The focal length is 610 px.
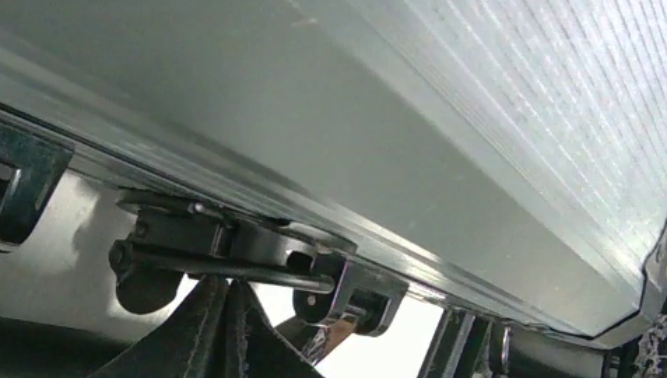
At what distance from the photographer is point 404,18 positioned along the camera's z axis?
0.07 metres

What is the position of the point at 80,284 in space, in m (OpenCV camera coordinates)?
(-0.063, 0.024, 0.143)

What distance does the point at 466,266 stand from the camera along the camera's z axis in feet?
0.36

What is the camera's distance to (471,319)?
35.3 centimetres

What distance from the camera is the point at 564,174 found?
0.12 metres

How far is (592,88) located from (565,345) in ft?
0.81

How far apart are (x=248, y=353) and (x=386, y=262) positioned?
2.02 inches

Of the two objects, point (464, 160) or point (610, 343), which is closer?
point (464, 160)

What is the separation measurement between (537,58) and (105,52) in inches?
2.95

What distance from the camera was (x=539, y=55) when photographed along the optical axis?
0.337 ft

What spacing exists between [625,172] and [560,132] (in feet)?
0.17

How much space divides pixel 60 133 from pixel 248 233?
0.159 feet

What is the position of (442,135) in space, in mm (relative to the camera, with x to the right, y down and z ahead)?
(13, -7, 78)

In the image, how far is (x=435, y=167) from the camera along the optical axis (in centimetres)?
8.3

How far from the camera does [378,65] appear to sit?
0.07m

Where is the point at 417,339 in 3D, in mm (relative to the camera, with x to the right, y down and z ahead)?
(40, 74, 301)

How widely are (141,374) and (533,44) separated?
0.253 ft

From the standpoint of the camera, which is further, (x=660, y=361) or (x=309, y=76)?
(x=660, y=361)

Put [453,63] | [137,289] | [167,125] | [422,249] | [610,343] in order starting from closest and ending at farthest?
[167,125]
[453,63]
[422,249]
[137,289]
[610,343]

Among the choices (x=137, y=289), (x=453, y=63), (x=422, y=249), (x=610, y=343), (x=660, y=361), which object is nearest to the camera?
(x=453, y=63)

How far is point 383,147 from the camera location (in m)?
0.07

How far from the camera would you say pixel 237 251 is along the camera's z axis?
121 mm
